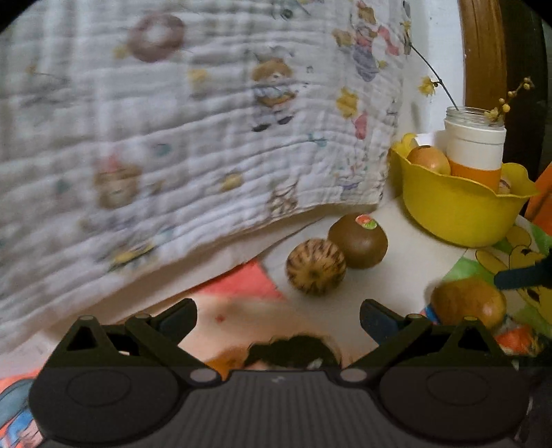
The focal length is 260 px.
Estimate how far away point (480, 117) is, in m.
0.19
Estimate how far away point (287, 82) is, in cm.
16.3
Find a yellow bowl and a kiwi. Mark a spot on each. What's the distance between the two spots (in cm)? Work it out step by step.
Yellow bowl: pixel (462, 212), depth ≈ 22.1 cm
Kiwi: pixel (361, 238), depth ≈ 23.7 cm
Difference in the image plane ≈ 12.1 cm
Depth difference = 23.7 - 22.1 = 1.6 cm
Straight-line distance = √(difference in the image plane² + depth difference²) = √(12.1² + 1.6²) = 12.2 cm
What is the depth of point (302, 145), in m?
0.20
